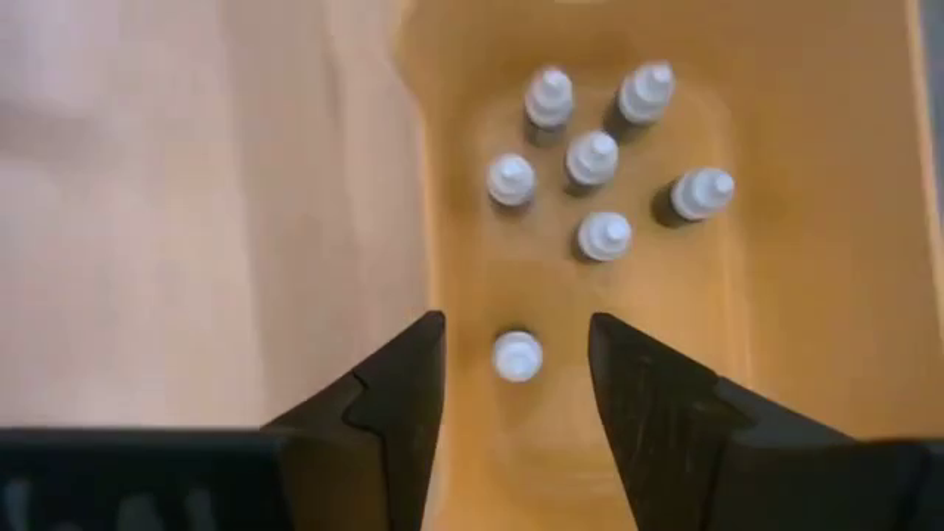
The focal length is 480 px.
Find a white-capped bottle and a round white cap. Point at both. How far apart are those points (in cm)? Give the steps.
White-capped bottle: pixel (646, 89), depth ≈ 16.4 cm
Round white cap: pixel (516, 354), depth ≈ 16.3 cm
Gap in the image plane ≈ 10.1 cm
Depth gap = 16.4 - 16.3 = 0.1 cm
Total distance = √(gap in the image plane² + depth gap²) = √(10.1² + 0.1²) = 10.1 cm
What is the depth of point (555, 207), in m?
0.20
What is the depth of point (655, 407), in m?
0.07
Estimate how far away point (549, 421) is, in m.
0.20
